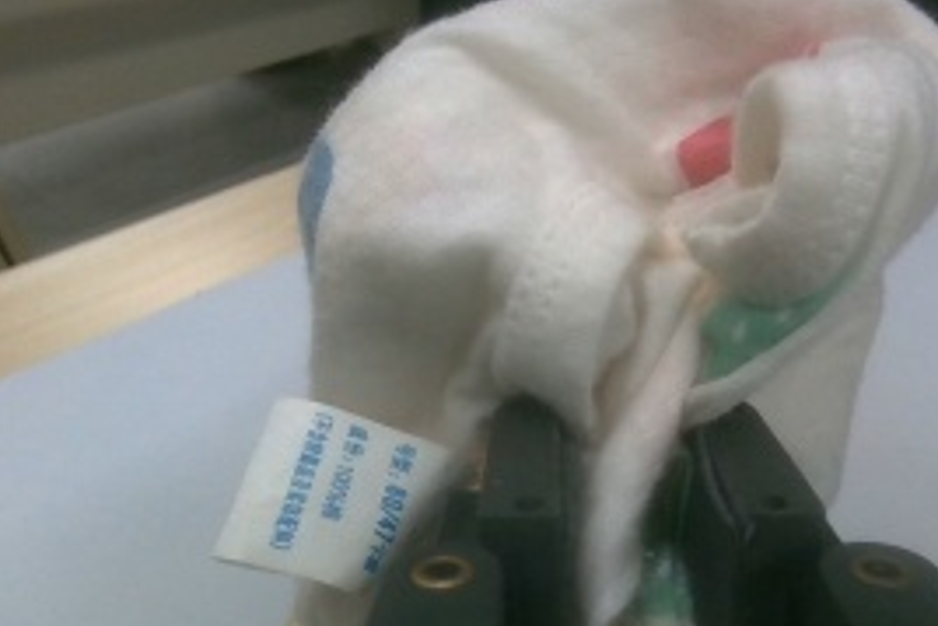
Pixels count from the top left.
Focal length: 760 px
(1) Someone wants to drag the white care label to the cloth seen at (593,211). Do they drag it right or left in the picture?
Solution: Right.
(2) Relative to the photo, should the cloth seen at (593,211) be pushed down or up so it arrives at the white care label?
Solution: Down.
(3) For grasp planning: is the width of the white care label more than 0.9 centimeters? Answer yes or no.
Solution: Yes.
